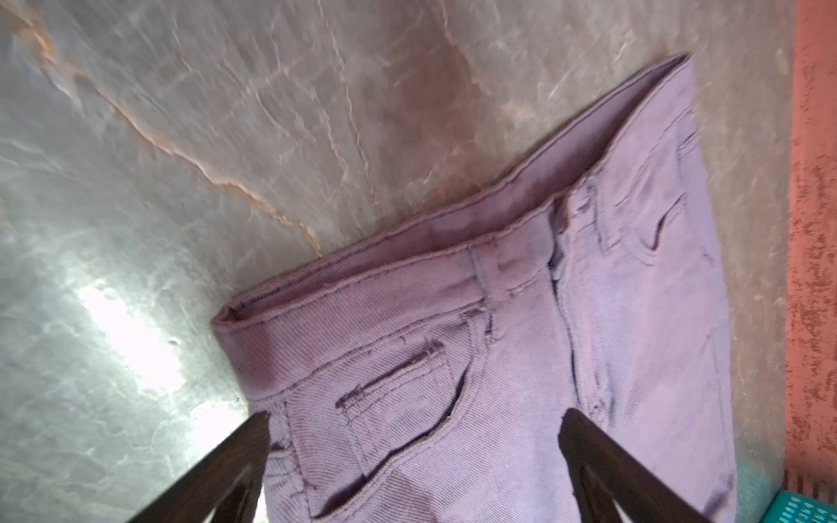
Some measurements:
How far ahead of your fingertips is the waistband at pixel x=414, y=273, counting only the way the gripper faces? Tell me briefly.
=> I'd say 6 centimetres.
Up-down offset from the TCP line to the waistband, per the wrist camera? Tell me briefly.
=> Estimate: 2 centimetres up.
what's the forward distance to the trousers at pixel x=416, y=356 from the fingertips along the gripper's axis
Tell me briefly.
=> 5 centimetres from the fingertips.
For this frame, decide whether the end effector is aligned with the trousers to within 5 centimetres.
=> Yes
